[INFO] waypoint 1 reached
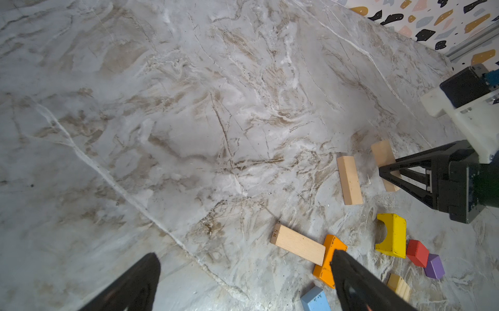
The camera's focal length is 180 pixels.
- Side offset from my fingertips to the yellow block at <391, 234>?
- 22.9 cm right
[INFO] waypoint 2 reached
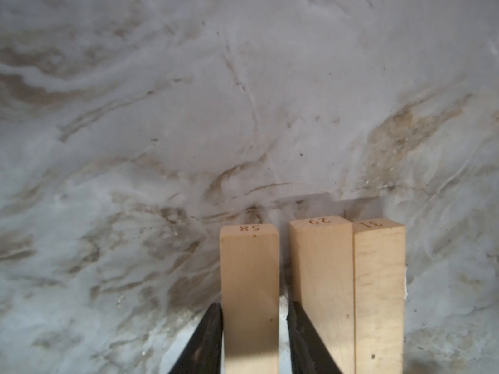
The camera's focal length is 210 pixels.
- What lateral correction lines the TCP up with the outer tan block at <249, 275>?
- 0.3 cm left
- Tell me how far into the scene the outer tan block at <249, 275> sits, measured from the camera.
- 8.6 cm
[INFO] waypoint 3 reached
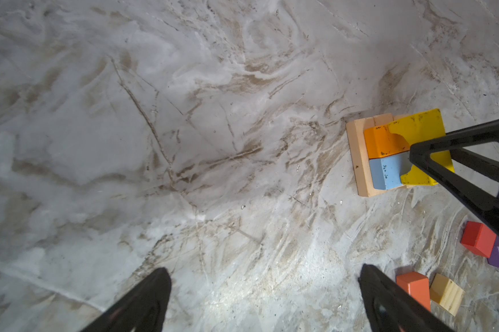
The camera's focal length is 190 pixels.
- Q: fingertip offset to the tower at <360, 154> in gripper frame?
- 9.8 cm right, 1.1 cm up, 12.0 cm forward
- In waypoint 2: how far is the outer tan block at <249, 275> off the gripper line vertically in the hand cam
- 2.2 cm up
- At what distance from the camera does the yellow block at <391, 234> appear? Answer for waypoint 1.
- 27.7 cm
